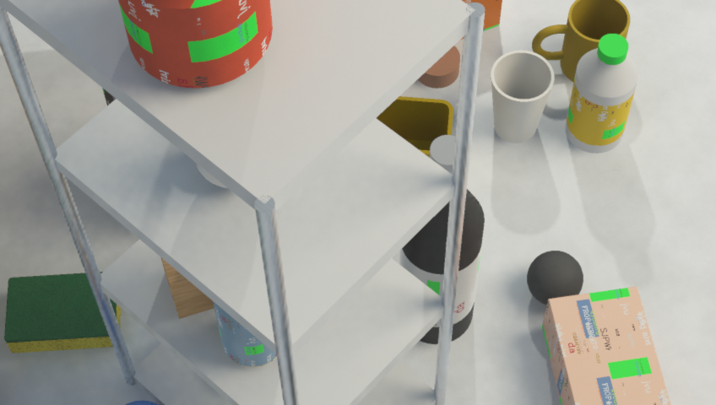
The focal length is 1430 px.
<question>depth from camera for the mug near (589, 24)
Use meters.</question>
<answer>1.6 m</answer>
<question>Measure the mug near (589, 24) to the sponge near (54, 314), straight line. Use meters.</question>
<answer>0.7 m</answer>
<question>Please determine how far apart the spot at (140, 362) and the bottle near (601, 96) are. Use meters.</question>
<answer>0.5 m</answer>
<question>camera to the sponge near (54, 314) distance pls
Use meters.</question>
<answer>1.4 m</answer>
